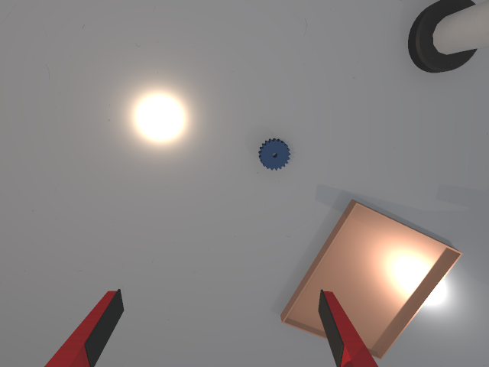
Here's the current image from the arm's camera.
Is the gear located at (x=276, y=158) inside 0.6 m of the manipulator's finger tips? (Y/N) Y
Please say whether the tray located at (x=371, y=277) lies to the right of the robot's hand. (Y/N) Y
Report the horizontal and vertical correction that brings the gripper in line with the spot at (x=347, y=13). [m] 0.15 to the right, 0.19 up
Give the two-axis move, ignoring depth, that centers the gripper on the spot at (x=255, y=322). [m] 0.03 to the right, 0.31 down
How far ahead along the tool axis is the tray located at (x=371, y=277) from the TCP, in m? 0.28
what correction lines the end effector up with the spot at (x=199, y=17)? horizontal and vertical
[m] 0.05 to the left, 0.18 up
